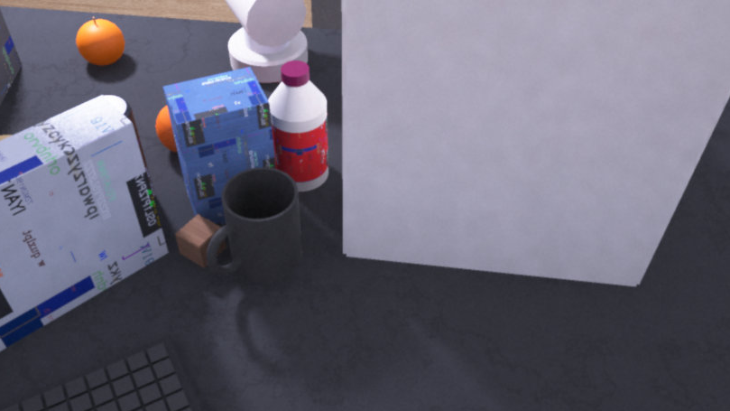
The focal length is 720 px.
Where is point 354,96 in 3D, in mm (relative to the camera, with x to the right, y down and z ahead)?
(-9, -94, 618)

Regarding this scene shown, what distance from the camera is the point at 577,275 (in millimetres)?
752

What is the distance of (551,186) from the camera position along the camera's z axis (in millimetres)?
666

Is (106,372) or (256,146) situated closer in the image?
(106,372)

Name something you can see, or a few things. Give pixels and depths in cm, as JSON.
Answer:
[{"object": "mug", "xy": [259, 238], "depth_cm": 69.8}, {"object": "bottle", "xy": [300, 127], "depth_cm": 77.2}, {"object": "box", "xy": [219, 134], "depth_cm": 71.4}, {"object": "block", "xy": [198, 239], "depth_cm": 73.9}]

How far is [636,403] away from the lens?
65.9cm

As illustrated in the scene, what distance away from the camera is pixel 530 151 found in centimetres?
63.9

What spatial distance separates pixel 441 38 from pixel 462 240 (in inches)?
9.41

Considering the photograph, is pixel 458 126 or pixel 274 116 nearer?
pixel 458 126

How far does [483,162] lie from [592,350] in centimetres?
21.6

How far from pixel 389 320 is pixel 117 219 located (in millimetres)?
286

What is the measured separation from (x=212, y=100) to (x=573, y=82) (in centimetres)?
34.6

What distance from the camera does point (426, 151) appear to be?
2.144 ft

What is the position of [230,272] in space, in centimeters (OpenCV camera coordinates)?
(-13.7, 6.8, 72.5)

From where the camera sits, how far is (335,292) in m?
0.740

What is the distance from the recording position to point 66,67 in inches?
39.61

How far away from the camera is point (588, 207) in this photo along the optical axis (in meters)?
0.680
